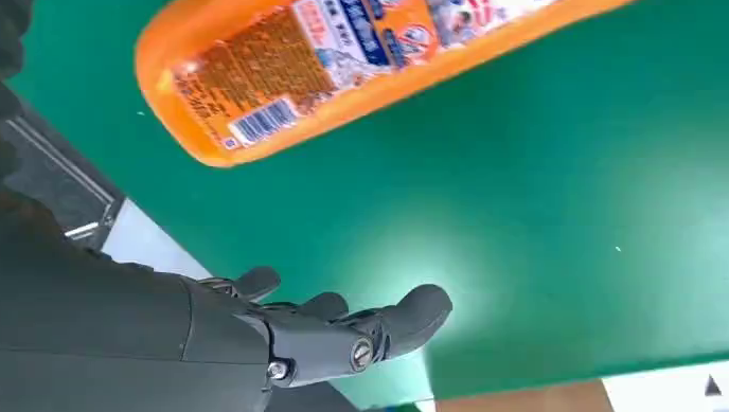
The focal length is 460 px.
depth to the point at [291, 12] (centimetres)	18.2
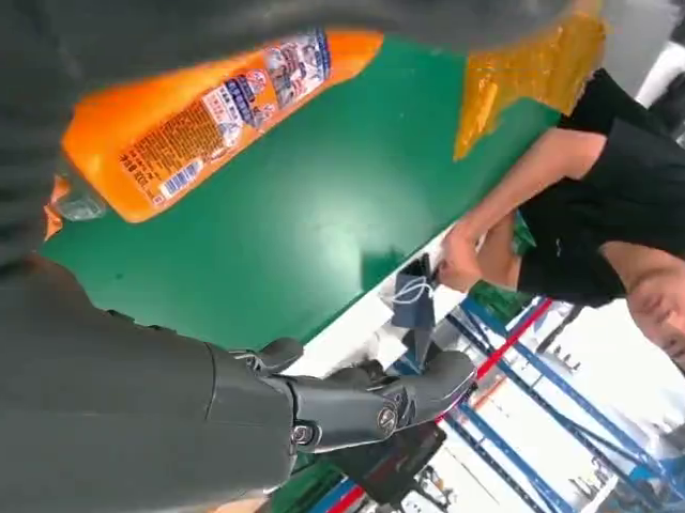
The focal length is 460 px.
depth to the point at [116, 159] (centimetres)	27.1
